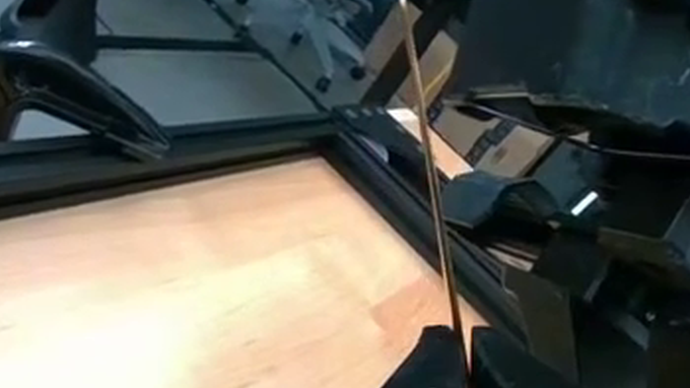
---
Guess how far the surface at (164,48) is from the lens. 2.17 meters
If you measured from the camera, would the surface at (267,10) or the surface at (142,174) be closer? the surface at (142,174)
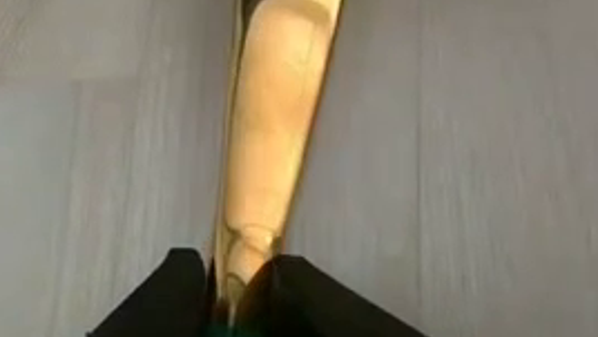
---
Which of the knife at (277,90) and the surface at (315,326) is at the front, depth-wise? the surface at (315,326)
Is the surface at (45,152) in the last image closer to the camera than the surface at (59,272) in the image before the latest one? yes
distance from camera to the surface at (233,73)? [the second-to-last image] 2.32 meters
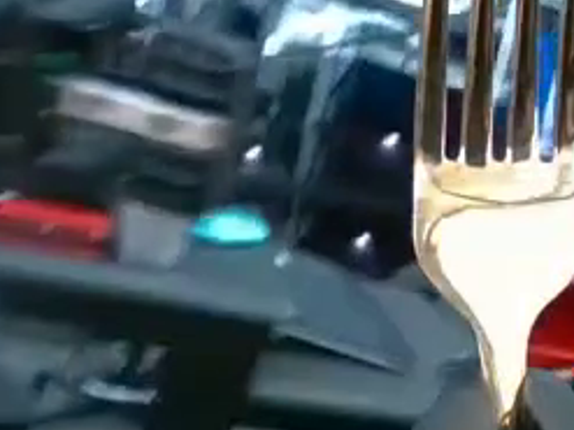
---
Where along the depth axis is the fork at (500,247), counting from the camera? 0.10 meters
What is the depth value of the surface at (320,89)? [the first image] 2.62 meters
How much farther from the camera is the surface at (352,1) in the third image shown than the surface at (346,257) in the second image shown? 3.35 meters
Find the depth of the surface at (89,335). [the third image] 0.72 meters
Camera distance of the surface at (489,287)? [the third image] 0.10 meters
